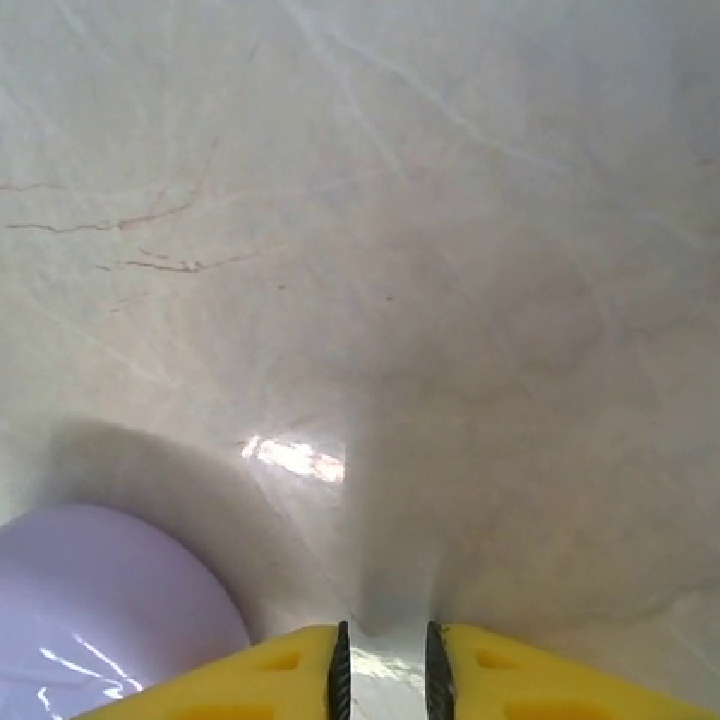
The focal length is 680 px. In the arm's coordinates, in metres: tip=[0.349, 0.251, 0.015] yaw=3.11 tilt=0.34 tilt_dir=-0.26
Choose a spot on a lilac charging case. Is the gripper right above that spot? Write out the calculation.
Lilac charging case: at (78, 607)
Spot straight below the gripper: (393, 645)
Error right in the image ≈ -0.039 m
Error up in the image ≈ 0.010 m
Image right, in the arm's axes = (cos(yaw), sin(yaw)) = (cos(3.11), sin(3.11)) = (-1.000, 0.032)
Image up, in the arm's axes = (-sin(yaw), cos(yaw)) = (-0.032, -1.000)
Move = error right × image right + error up × image up = -0.039 × (-1.000, 0.032) + 0.010 × (-0.032, -1.000) = (0.039, -0.011) m
Target = tip + move = (0.349, 0.251) + (0.039, -0.011) = (0.388, 0.240) m
Length of the move = √(0.039² + (-0.011)²) = 0.041 m
Lined up (within 0.02 m)? 0.041 ≥ 0.02, so no
